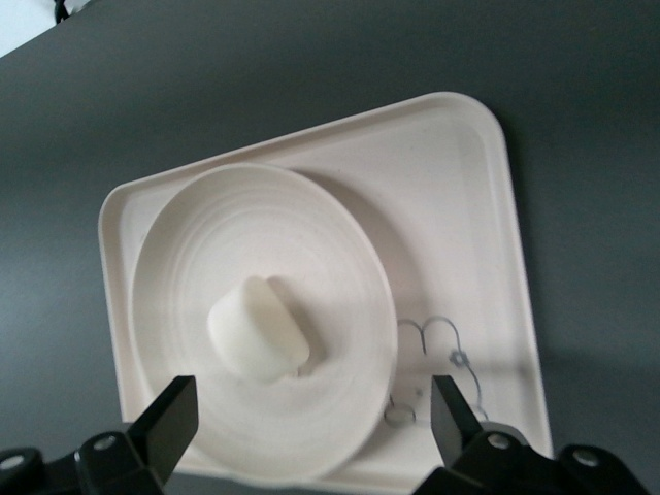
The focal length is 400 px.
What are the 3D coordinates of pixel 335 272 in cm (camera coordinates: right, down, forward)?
(0.2, 1.5, 24.7)

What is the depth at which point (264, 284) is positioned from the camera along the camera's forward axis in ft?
0.867

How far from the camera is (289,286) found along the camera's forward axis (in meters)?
0.260

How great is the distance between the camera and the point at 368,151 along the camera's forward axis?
0.239m

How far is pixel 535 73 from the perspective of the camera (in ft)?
0.669

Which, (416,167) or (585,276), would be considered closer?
(585,276)

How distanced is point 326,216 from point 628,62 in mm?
171

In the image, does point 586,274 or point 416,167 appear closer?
point 586,274

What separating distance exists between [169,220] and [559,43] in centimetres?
25.9

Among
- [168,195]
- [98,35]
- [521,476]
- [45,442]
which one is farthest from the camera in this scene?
[45,442]

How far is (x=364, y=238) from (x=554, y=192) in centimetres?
10.2

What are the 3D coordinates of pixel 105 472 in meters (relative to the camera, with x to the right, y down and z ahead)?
(-0.053, 0.052, 0.091)

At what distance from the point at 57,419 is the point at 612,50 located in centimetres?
48.7

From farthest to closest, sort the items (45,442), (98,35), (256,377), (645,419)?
(45,442), (98,35), (256,377), (645,419)

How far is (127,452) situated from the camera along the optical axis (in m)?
0.101

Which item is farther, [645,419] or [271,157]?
[271,157]

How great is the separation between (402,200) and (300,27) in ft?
0.435

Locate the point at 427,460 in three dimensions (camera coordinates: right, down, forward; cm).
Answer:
(5.4, 12.1, 22.7)

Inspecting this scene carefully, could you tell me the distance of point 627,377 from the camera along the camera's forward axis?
19.2 centimetres

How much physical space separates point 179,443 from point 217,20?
0.273 meters

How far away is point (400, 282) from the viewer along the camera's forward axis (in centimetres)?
23.3

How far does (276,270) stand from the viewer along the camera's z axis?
0.864 ft

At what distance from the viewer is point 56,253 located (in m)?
0.352
